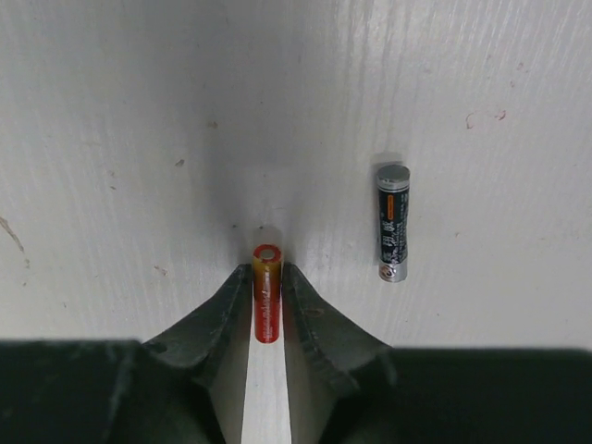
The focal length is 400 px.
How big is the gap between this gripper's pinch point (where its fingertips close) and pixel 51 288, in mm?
88

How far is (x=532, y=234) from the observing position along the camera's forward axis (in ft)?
0.485

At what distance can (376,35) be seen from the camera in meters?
0.107

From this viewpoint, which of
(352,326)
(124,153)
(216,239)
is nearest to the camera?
(352,326)

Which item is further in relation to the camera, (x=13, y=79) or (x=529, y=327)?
(x=529, y=327)

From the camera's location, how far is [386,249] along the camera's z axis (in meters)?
0.139

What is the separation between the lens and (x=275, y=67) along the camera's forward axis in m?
0.111

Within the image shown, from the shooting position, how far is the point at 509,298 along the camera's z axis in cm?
16.6

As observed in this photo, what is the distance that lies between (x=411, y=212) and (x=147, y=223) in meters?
0.092

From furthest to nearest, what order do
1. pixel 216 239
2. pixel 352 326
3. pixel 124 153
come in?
pixel 216 239
pixel 124 153
pixel 352 326

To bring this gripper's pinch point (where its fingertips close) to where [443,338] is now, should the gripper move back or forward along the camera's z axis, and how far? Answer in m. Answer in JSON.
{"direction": "forward", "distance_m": 0.030}

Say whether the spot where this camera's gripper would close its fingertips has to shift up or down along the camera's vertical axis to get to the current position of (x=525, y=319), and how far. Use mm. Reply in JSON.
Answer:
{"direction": "down", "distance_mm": 22}

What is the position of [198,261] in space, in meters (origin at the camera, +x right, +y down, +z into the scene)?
(-0.037, 0.015, 0.148)

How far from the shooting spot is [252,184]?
0.131 meters

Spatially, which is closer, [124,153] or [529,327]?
[124,153]

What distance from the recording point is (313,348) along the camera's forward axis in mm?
75

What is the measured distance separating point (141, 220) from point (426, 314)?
0.120 metres

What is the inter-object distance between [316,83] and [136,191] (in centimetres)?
6.8

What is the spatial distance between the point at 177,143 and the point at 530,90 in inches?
4.12

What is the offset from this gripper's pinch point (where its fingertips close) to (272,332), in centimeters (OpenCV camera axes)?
(0.1, 2.5, 0.8)

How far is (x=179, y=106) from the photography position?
115 mm

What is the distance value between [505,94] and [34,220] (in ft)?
0.518

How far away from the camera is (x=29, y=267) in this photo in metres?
0.147

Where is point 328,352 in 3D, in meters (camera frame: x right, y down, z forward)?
(0.006, 0.023, 0.071)

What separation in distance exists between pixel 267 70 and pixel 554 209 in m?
0.108

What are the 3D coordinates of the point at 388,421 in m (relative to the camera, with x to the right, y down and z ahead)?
(0.008, 0.017, 0.034)

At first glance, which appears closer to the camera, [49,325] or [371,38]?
[371,38]
